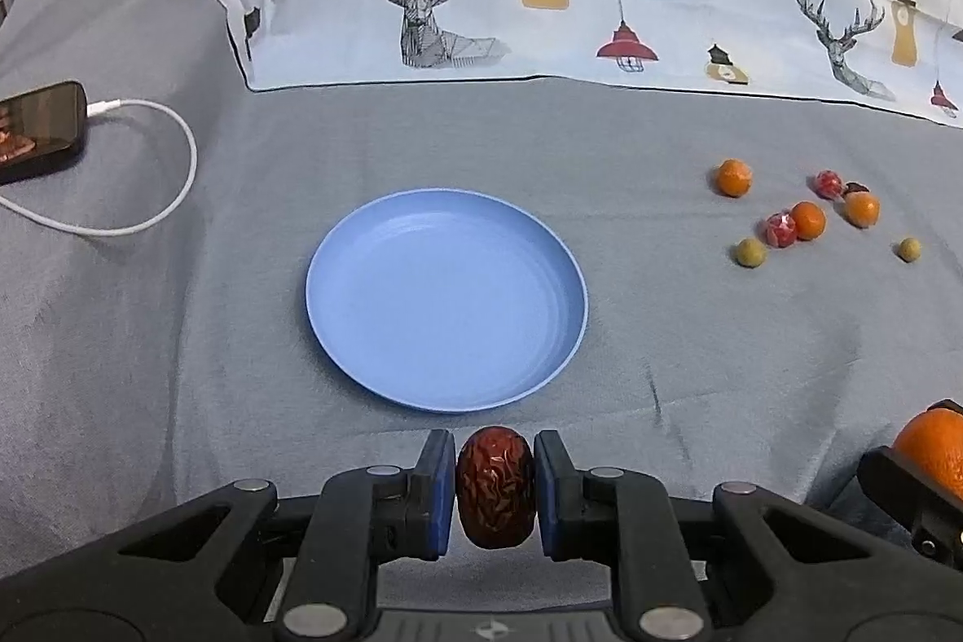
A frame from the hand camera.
Q1. Measure the width of the blue plate at [444, 300] from the image. Measure in cm.
A1. Roughly 19.6 centimeters.

Q2. The blue plate at [444, 300] is how far from the phone at [32, 134] in cm?
A2. Estimated: 30.2 centimeters.

